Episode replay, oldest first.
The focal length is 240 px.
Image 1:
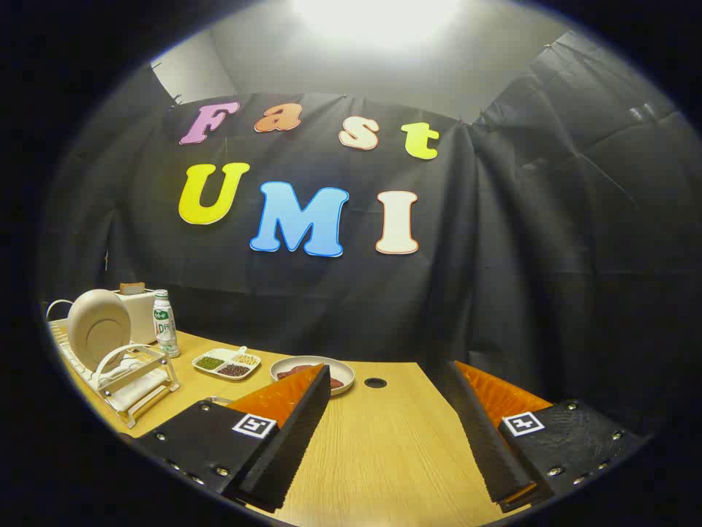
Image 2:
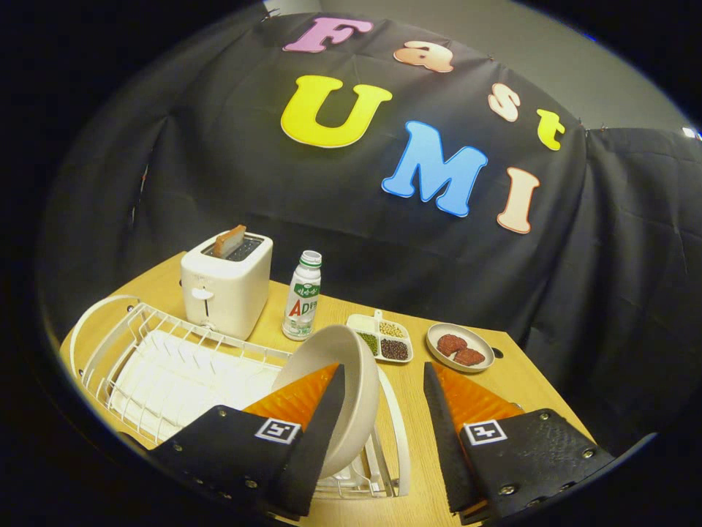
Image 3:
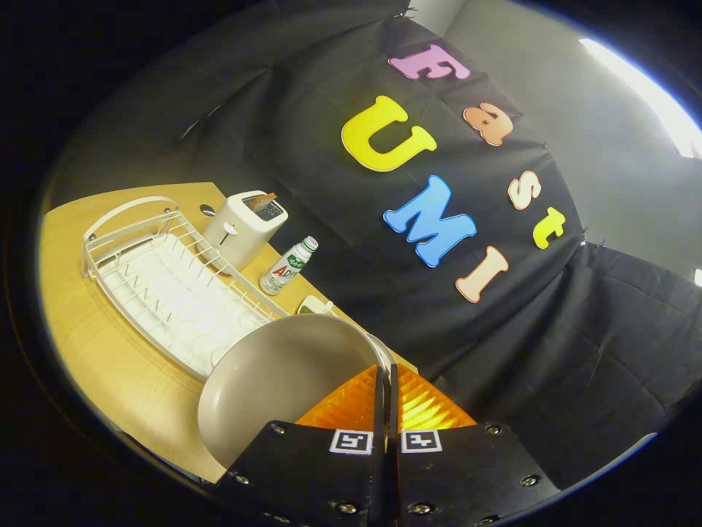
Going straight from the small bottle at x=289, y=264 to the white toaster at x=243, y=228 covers 145 millimeters.
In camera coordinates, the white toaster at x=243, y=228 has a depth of 448 millimeters.
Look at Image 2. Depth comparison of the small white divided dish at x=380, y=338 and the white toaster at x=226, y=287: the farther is the small white divided dish.
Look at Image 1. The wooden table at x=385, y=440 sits 246 millimeters from the camera.
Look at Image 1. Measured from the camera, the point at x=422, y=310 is 786 millimeters away.
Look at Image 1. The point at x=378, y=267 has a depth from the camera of 835 millimeters.
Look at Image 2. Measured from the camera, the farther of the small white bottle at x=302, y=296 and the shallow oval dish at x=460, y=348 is the shallow oval dish.
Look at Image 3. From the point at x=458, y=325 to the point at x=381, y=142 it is 981 millimeters.
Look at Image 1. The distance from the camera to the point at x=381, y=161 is 928 millimeters.
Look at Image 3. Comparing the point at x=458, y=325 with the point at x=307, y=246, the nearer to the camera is the point at x=307, y=246.
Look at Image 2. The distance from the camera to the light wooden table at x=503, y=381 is 397 millimeters.
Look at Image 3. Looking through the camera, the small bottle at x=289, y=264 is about 537 millimeters away.
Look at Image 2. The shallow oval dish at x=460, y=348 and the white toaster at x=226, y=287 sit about 501 millimeters from each other.
